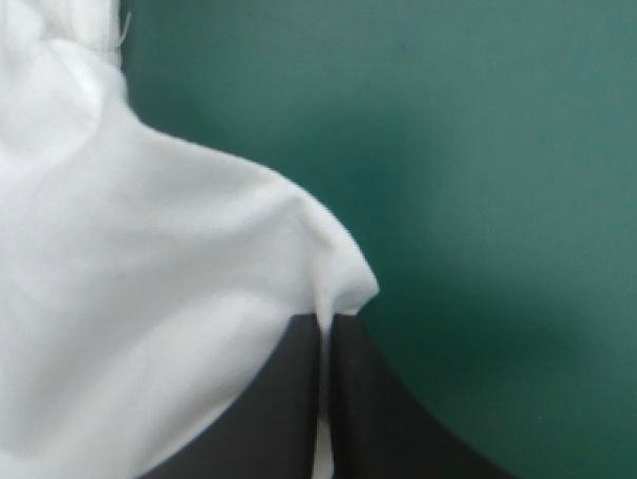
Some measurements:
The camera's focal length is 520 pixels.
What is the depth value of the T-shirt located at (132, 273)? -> Roughly 11.7 cm from the viewpoint.
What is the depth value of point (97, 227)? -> Roughly 11.3 cm from the viewpoint.
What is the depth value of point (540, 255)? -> Roughly 12.1 cm from the viewpoint.
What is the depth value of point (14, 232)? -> Roughly 11.5 cm from the viewpoint.
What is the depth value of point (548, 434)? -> Roughly 12.8 cm from the viewpoint.
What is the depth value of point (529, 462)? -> Roughly 13.0 cm from the viewpoint.
